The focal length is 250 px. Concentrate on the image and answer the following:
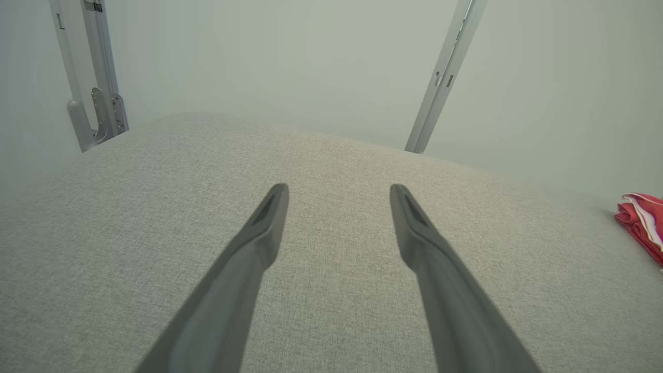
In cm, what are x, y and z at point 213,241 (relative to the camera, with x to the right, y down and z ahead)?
(-10.5, 5.4, 22.3)

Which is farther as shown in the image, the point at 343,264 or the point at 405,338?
the point at 343,264

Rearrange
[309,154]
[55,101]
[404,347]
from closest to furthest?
[404,347], [309,154], [55,101]

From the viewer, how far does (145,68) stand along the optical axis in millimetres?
676

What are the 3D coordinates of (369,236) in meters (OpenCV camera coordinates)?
(0.039, 0.058, 0.262)

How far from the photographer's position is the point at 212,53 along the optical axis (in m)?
0.65

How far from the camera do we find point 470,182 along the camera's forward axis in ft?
1.34

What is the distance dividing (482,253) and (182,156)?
373 mm

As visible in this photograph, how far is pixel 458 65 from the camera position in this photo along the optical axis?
0.65m

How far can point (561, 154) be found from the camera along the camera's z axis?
758 millimetres

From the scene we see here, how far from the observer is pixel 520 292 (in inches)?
9.41

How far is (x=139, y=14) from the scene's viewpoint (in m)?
0.61

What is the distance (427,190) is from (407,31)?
46.3cm

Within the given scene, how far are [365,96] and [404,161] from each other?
1.106ft

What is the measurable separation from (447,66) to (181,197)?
2.223 ft

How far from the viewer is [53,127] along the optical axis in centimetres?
58.2

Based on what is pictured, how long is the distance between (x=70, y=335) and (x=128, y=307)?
0.03 metres

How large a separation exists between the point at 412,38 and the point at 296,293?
65.2cm

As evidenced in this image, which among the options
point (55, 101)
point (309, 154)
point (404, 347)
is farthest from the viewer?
point (55, 101)

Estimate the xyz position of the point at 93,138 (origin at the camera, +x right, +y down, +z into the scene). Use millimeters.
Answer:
(-691, -123, 700)

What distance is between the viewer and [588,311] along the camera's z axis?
23.3cm

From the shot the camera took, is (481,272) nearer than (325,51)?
Yes

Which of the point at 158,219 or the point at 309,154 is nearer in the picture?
the point at 158,219
